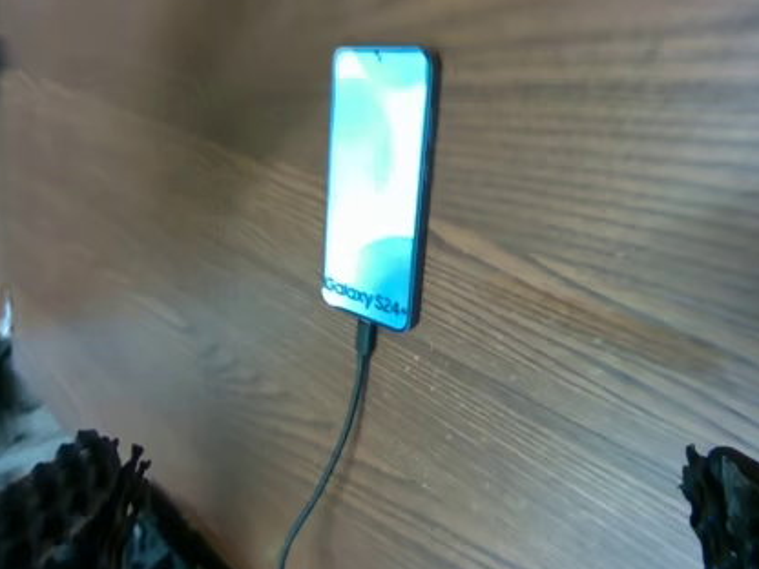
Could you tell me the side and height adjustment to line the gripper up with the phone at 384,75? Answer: left 0.025 metres, up 0.027 metres
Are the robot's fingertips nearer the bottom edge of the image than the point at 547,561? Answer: no
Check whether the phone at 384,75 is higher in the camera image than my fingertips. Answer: yes
